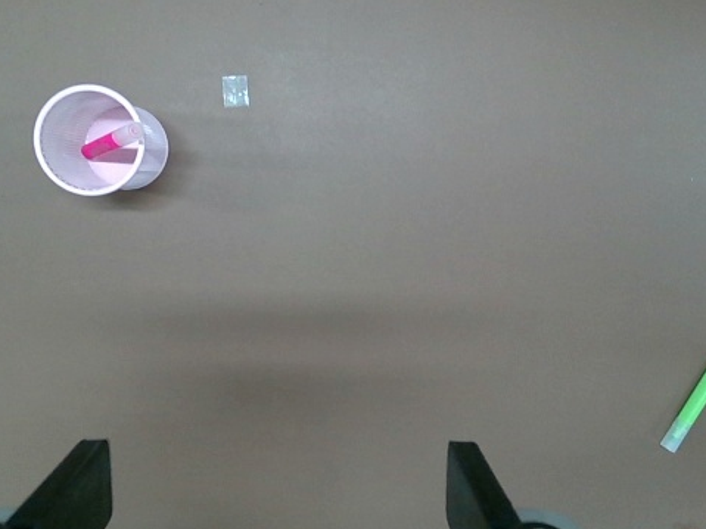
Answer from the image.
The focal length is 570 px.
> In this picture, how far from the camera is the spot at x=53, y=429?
57.6 centimeters
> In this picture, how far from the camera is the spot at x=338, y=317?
58.5 centimeters
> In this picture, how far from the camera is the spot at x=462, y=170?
57.4 centimeters
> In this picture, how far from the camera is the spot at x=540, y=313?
60.1 centimeters
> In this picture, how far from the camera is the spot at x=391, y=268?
58.2 centimeters
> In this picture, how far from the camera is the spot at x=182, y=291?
56.8 centimeters
